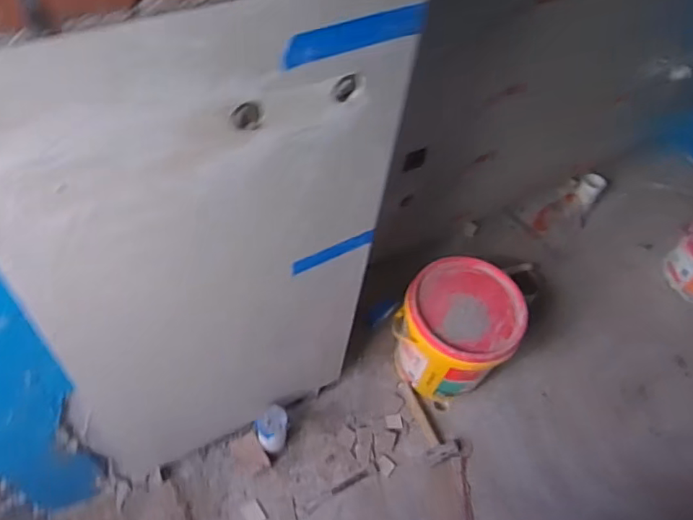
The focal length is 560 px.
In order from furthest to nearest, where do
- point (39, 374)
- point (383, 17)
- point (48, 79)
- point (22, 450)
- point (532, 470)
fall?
point (532, 470) → point (22, 450) → point (39, 374) → point (383, 17) → point (48, 79)

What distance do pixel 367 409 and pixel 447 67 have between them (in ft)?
3.28

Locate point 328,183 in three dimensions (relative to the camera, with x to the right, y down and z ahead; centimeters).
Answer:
(-3.0, -12.5, 90.7)

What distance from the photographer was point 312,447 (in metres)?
1.58

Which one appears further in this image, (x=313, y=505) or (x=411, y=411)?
(x=411, y=411)

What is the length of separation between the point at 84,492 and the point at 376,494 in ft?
2.48

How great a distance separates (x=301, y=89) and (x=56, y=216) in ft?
1.12

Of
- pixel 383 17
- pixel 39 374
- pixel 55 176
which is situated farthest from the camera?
pixel 39 374

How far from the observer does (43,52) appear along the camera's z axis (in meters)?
0.54

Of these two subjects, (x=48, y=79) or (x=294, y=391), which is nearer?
(x=48, y=79)

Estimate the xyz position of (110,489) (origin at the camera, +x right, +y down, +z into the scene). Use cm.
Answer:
(-60.3, 58.5, 140.7)

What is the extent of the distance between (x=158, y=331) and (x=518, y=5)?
1101 millimetres

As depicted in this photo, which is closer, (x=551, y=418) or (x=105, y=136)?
(x=105, y=136)

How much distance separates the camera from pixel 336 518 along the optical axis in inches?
58.83

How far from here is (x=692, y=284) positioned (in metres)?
2.00

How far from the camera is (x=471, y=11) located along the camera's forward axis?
4.456 ft

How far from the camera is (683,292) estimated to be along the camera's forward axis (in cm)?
206.4

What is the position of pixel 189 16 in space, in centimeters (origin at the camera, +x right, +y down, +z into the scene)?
(-16.8, -26.0, 59.2)

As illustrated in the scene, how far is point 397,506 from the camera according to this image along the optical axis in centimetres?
153.1

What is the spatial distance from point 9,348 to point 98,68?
0.48 metres

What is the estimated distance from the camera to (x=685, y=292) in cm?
205.6

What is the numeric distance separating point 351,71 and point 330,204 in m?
0.26

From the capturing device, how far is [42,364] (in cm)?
88.1
